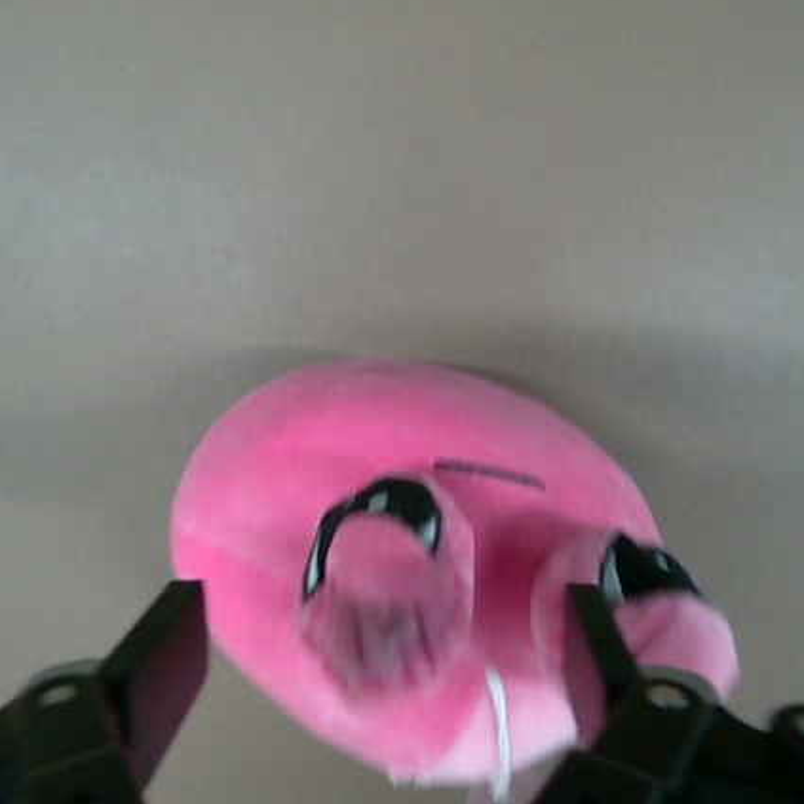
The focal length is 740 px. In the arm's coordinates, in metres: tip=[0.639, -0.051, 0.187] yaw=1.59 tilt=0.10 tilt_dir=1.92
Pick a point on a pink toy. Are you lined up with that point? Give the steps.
Pink toy: pixel (388, 521)
Going straight down, the gripper lands at: (382, 622)
Offset right in the picture ≈ 0.002 m
Offset up in the picture ≈ 0.021 m
Picture right, in the arm's axes = (cos(yaw), sin(yaw)) = (cos(1.59), sin(1.59)) = (-0.019, 1.000)
Picture up, in the arm's axes = (-sin(yaw), cos(yaw)) = (-1.000, -0.019)
Move = offset right × picture right + offset up × picture up = 0.002 × (-0.019, 1.000) + 0.021 × (-1.000, -0.019) = (-0.021, 0.002) m
New position = tip + move = (0.639, -0.051) + (-0.021, 0.002) = (0.618, -0.049) m
Distance to move = √((-0.021)² + 0.002²) = 0.021 m
Lined up (within 0.02 m)? 0.021 ≥ 0.02, so no
